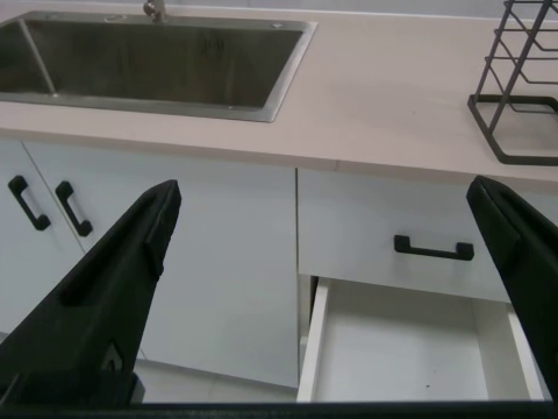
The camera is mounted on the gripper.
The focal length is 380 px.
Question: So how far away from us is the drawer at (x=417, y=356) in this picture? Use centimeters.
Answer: 65.3 cm

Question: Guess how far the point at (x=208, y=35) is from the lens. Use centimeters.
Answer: 80.0 cm

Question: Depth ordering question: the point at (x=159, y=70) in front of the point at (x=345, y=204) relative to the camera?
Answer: no

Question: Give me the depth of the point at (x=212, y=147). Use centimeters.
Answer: 44.5 cm

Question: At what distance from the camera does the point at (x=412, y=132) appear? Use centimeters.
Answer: 46.1 cm

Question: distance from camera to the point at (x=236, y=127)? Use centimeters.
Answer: 47.8 cm

